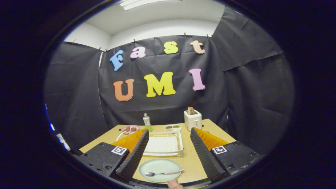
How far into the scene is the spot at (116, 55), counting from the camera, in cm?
The camera is 92 cm from the spot at (116, 55).

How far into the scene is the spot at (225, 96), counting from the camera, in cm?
The camera is 96 cm from the spot at (225, 96).

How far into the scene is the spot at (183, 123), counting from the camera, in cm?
The camera is 86 cm from the spot at (183, 123).

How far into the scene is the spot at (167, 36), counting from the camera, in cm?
The camera is 93 cm from the spot at (167, 36).

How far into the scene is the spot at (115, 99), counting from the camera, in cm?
The camera is 96 cm from the spot at (115, 99).

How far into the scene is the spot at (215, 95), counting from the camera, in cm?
The camera is 98 cm from the spot at (215, 95).

